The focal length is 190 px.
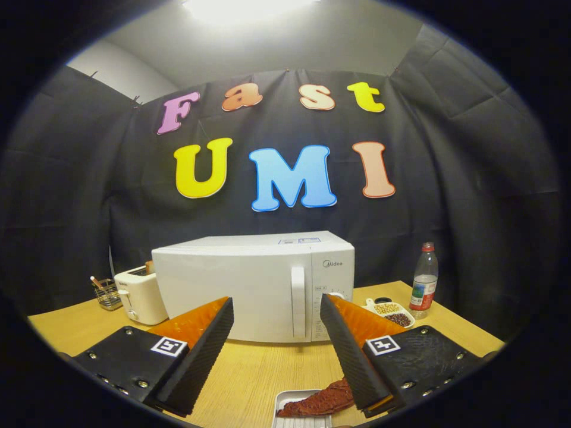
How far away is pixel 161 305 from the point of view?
37.8 centimetres

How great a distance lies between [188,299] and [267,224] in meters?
0.502

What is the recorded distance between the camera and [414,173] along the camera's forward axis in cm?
73.6

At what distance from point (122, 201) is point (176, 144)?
460 millimetres

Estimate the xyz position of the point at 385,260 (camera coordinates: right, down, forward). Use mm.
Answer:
(422, 217, 721)

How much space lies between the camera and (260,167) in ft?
2.655

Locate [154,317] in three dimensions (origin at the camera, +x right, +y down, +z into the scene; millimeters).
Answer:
(-332, 300, 344)

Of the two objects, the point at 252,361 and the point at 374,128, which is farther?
the point at 374,128

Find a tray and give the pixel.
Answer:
[284,423]

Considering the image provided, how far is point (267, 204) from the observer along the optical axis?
0.789 metres

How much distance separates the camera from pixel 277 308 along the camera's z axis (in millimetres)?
310

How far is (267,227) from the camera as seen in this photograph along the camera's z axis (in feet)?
2.568

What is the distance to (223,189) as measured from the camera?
2.659 feet

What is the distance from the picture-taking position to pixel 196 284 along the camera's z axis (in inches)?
12.57

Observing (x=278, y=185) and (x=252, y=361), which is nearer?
(x=252, y=361)

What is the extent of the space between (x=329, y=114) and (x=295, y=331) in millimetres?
1000

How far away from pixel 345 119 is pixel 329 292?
0.896 m

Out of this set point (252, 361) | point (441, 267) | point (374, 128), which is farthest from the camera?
point (374, 128)
